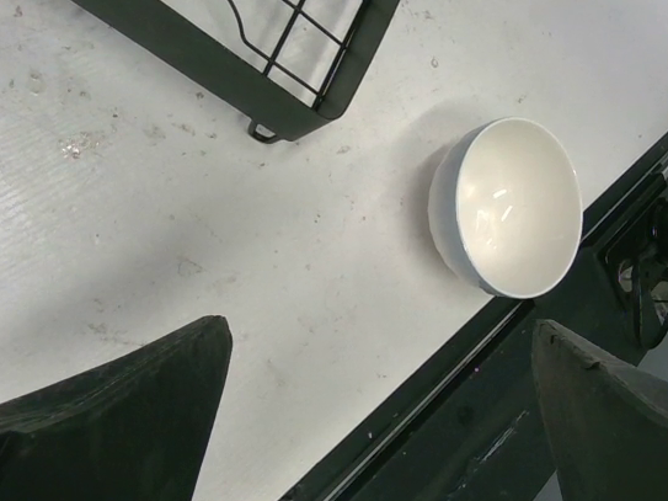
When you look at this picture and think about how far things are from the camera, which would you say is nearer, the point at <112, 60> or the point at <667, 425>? point at <667, 425>
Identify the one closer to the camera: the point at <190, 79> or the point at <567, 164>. point at <190, 79>
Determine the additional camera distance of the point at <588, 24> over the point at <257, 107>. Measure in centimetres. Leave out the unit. 19.8
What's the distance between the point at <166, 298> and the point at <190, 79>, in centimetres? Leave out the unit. 12.0
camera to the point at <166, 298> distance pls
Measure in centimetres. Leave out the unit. 29.7
